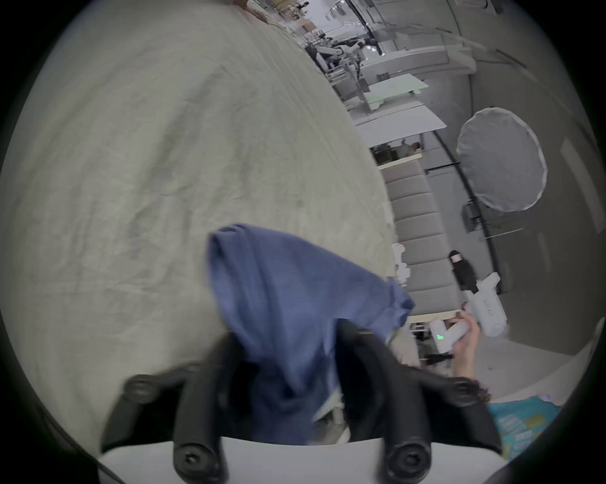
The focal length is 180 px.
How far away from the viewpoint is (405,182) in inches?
44.64

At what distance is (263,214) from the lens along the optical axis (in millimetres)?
158

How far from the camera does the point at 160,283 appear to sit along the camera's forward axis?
7.7 centimetres

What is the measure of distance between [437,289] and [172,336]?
3.856ft

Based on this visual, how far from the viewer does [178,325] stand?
0.080 metres

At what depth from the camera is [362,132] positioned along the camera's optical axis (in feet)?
9.418

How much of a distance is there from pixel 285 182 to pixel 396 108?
13.379 ft

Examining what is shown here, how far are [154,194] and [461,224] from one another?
802.6 cm

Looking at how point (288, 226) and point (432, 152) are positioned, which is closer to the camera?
point (288, 226)

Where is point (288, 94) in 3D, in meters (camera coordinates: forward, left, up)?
(0.257, 0.027, 0.275)

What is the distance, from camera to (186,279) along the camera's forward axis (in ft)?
0.299

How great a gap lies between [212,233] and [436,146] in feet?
34.584

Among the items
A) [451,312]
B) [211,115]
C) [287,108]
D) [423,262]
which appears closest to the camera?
[211,115]

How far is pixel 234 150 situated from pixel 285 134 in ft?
0.365

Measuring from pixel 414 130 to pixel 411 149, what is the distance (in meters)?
1.985

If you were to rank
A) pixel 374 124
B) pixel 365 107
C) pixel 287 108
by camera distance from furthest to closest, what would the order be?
pixel 365 107
pixel 374 124
pixel 287 108

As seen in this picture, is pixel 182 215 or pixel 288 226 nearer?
pixel 182 215

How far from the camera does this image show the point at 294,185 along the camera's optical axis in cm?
21.1

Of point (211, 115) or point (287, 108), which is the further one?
point (287, 108)

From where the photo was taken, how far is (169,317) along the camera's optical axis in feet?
0.250

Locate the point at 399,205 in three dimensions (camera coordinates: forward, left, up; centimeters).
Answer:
(112.3, -66.8, 25.8)

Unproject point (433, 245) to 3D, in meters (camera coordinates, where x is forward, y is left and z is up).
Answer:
(0.920, -0.804, -0.017)

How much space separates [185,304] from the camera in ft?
0.286
